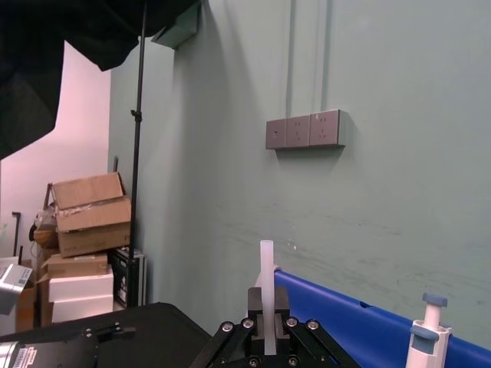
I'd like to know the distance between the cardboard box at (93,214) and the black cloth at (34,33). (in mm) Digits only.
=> 950
